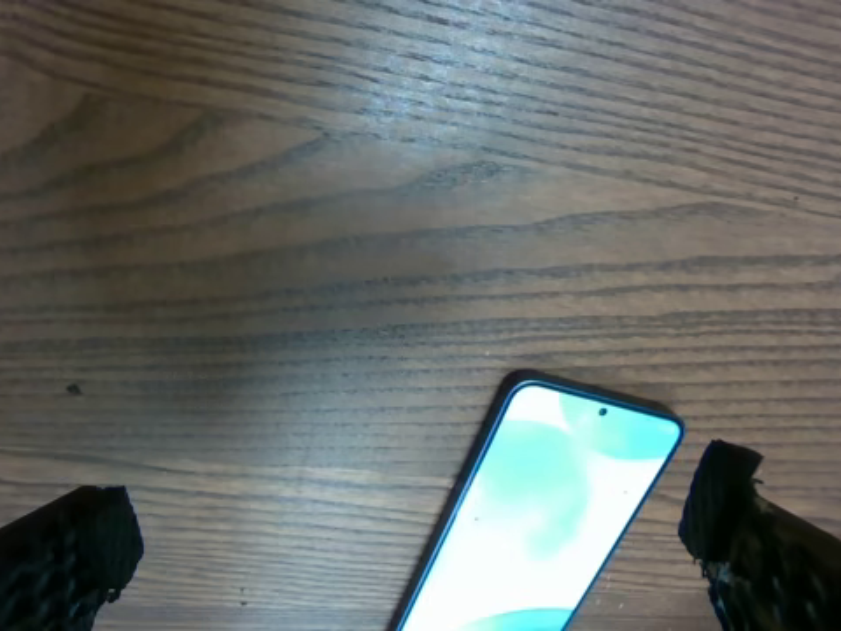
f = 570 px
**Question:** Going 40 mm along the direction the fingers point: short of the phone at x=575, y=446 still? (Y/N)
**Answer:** Y

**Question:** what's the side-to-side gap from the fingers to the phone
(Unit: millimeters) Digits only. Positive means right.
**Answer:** 69

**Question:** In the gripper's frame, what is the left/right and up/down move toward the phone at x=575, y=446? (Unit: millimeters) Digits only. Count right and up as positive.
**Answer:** [69, -64]

